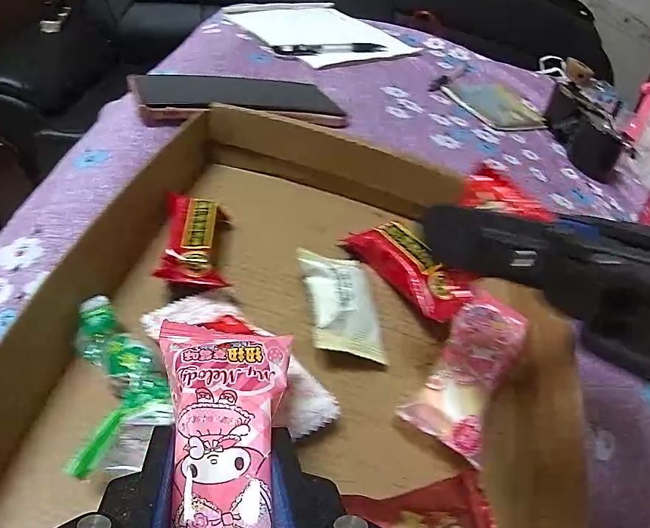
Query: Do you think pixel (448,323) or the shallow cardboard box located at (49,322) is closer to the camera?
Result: The shallow cardboard box located at (49,322).
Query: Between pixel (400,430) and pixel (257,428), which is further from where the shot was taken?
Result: Pixel (400,430).
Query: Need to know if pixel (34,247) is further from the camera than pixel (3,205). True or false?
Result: False.
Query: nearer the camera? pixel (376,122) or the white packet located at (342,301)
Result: The white packet located at (342,301).
